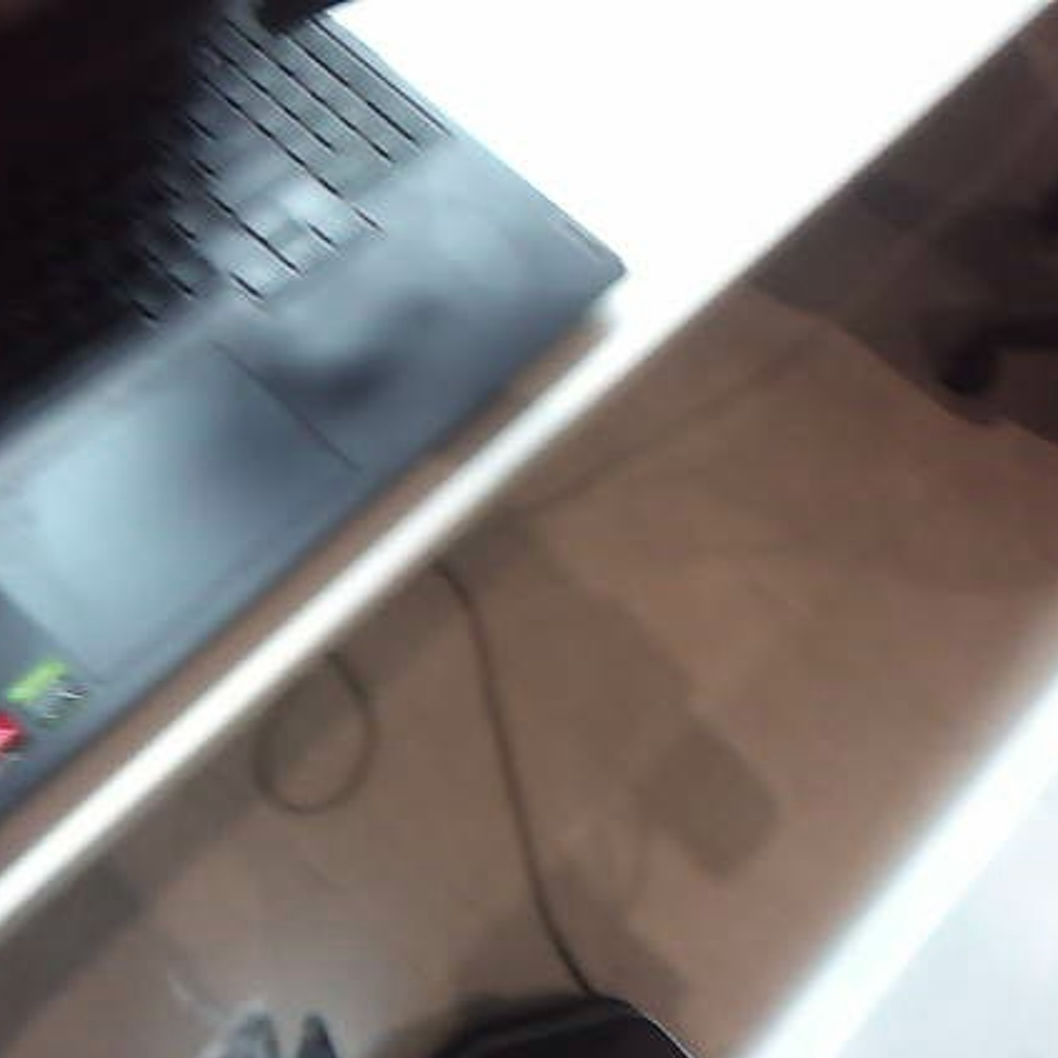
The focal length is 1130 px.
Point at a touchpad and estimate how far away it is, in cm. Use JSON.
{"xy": [148, 531], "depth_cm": 38.7}
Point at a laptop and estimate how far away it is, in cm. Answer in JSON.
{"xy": [3, 326], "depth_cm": 41.1}
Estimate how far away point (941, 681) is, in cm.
131.9
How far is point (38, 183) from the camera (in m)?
0.44
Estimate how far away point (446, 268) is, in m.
0.46
